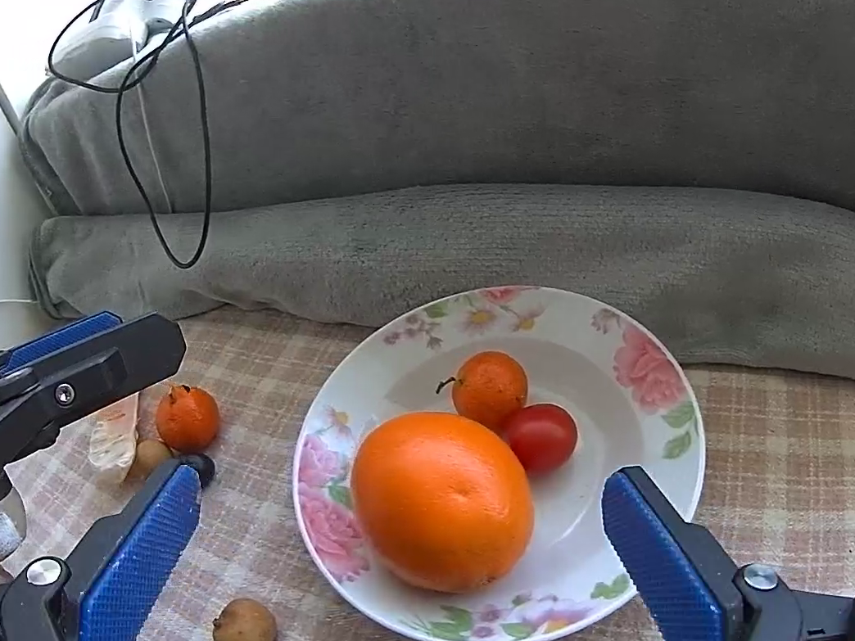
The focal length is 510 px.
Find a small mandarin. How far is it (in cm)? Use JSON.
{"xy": [490, 389], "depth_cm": 22.0}
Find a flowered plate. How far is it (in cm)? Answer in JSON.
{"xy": [657, 375], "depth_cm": 20.5}
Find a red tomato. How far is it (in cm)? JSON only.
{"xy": [542, 436], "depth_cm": 20.1}
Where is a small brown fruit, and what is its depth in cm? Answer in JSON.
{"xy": [245, 626], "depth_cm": 18.0}
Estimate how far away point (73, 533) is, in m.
0.261
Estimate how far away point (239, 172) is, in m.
0.329
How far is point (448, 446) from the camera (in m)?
0.171
